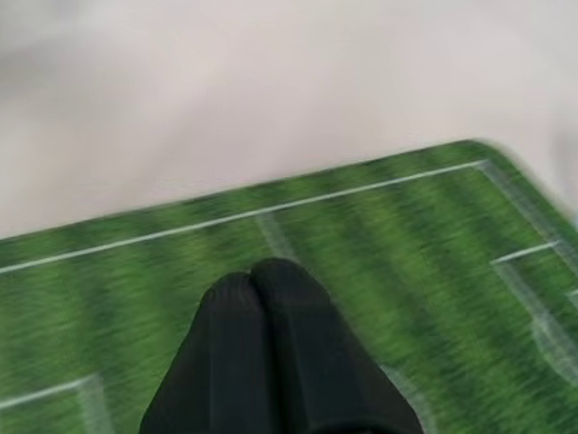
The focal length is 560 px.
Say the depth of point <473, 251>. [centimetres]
about 21.6 cm
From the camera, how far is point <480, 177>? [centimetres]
about 24.7 cm
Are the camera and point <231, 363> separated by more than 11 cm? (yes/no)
no
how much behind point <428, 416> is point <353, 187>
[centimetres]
about 6.6 cm
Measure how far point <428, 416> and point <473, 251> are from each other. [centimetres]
about 7.2 cm
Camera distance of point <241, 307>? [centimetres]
about 7.6 cm
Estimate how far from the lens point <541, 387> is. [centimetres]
about 18.1 cm
